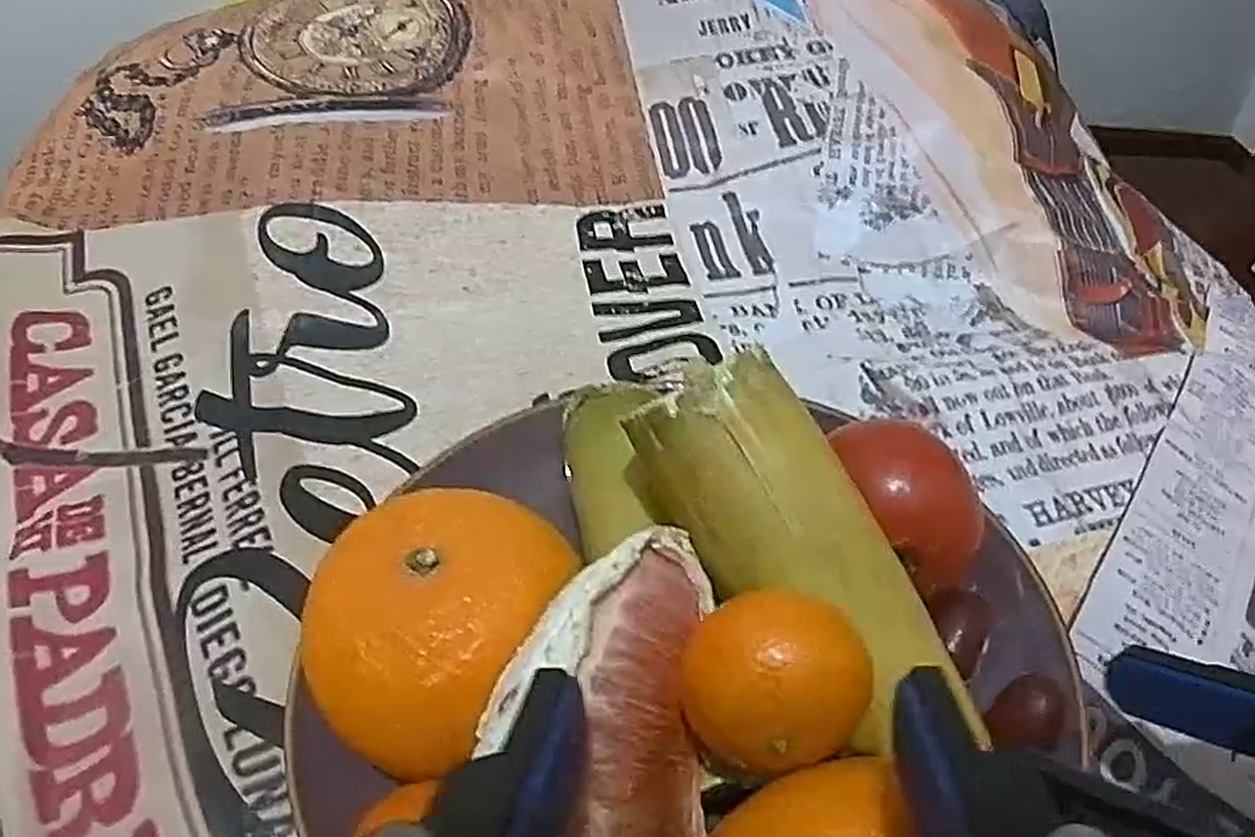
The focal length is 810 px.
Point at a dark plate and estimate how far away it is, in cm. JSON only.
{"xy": [1046, 636], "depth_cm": 19.9}
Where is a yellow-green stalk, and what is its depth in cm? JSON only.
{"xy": [782, 517], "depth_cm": 16.0}
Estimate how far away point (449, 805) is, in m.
0.085
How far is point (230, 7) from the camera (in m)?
0.352
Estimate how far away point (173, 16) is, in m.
0.799
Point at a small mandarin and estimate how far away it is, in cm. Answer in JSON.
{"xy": [776, 682], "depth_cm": 13.3}
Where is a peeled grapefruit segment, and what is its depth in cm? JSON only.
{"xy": [624, 795], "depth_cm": 13.2}
